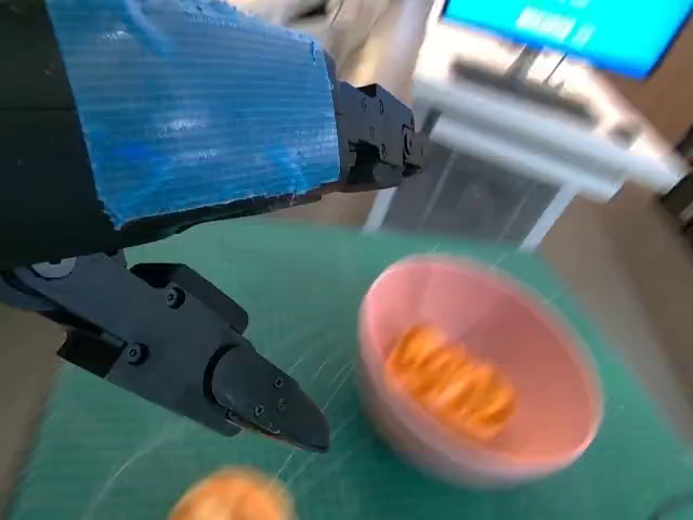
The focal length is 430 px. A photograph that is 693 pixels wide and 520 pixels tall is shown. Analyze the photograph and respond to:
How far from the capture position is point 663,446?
0.424 meters

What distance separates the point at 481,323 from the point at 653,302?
2.125m

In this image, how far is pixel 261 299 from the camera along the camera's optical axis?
42.5cm

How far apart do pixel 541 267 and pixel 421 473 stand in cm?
39.9

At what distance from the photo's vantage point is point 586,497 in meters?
0.359

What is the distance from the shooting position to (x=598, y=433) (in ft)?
1.361

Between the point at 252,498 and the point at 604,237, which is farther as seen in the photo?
the point at 604,237

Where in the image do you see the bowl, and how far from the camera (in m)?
(531, 368), 0.377 m

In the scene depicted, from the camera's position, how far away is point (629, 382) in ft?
1.584

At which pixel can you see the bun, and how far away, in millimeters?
(226, 501), 243 millimeters

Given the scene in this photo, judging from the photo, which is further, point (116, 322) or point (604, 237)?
point (604, 237)

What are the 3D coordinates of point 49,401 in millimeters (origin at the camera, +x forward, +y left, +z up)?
(297, 209, -98)

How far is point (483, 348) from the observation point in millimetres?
414

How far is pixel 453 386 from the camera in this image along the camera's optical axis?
34.0cm

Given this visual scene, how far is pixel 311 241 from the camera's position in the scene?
516mm

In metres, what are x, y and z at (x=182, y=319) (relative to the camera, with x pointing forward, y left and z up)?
(0.084, 0.032, -0.011)

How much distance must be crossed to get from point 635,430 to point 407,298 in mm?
277

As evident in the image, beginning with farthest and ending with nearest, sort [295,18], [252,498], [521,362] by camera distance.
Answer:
[295,18]
[521,362]
[252,498]
